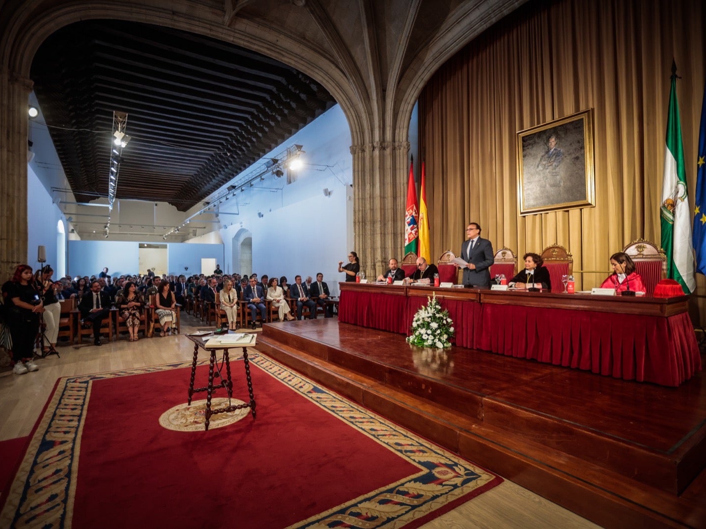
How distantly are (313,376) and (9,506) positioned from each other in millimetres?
2611

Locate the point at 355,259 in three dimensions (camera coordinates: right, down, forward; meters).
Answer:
(0.05, -0.09, 7.31)

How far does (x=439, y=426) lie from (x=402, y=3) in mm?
7484

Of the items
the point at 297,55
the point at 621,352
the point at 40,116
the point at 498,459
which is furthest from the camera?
the point at 40,116

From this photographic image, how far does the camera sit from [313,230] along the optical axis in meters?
11.1

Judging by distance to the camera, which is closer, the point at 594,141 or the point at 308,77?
the point at 594,141

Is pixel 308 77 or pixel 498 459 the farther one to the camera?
pixel 308 77

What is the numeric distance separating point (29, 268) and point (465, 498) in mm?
5520

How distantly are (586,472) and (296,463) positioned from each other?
161 centimetres

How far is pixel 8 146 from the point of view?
16.6ft

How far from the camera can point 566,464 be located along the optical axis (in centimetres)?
203

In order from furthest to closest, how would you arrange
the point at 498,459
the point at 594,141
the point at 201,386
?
the point at 594,141, the point at 201,386, the point at 498,459

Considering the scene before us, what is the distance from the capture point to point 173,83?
8.05 metres

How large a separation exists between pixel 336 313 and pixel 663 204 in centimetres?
691

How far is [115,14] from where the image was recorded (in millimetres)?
5997

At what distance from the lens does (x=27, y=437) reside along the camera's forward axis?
280 cm

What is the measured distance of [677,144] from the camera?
4.08m

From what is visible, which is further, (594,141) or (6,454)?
(594,141)

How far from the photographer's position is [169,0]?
20.7 ft

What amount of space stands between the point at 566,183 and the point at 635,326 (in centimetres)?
334

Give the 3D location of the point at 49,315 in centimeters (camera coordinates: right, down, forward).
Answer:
(-454, 76, 568)

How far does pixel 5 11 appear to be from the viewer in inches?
199

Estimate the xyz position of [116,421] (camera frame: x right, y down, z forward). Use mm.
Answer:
(-1917, 1268, 3067)
